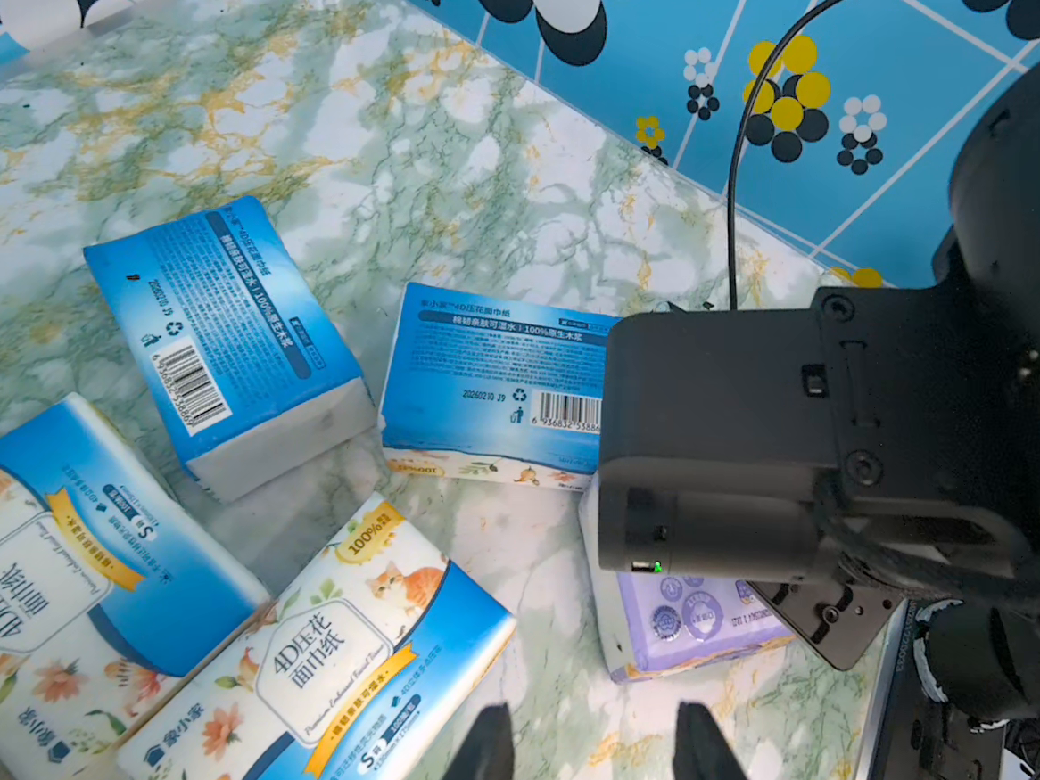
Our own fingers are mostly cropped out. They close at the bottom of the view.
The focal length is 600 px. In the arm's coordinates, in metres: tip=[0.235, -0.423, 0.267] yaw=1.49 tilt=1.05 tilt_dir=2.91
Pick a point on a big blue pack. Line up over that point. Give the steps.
Big blue pack: at (270, 761)
Going straight down, the gripper lands at: (460, 778)
Gap right in the image ≈ -0.080 m
Gap up in the image ≈ 0.004 m
Image right, in the arm's axes = (cos(yaw), sin(yaw)) = (cos(1.49), sin(1.49)) = (0.081, 0.997)
Image up, in the arm's axes = (-sin(yaw), cos(yaw)) = (-0.997, 0.081)
Move = gap right * image right + gap up * image up = -0.080 * (0.081, 0.997) + 0.004 * (-0.997, 0.081) = (-0.010, -0.079) m
Goal = tip + move = (0.235, -0.423) + (-0.010, -0.079) = (0.225, -0.502) m
Length of the move = sqrt((-0.010)^2 + (-0.079)^2) = 0.080 m
Lined up already (within 0.02 m)? 0.080 >= 0.02, so no
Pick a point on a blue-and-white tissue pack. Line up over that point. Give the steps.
Blue-and-white tissue pack: at (246, 360)
Going straight down, the gripper lands at: (460, 778)
Gap right in the image ≈ -0.130 m
Gap up in the image ≈ 0.169 m
Image right, in the arm's axes = (cos(yaw), sin(yaw)) = (cos(1.49), sin(1.49)) = (0.081, 0.997)
Image up, in the arm's axes = (-sin(yaw), cos(yaw)) = (-0.997, 0.081)
Move = gap right * image right + gap up * image up = -0.130 * (0.081, 0.997) + 0.169 * (-0.997, 0.081) = (-0.179, -0.116) m
Goal = tip + move = (0.235, -0.423) + (-0.179, -0.116) = (0.056, -0.539) m
Length of the move = sqrt((-0.179)^2 + (-0.116)^2) = 0.213 m
Lined up already (within 0.02 m)? 0.213 >= 0.02, so no
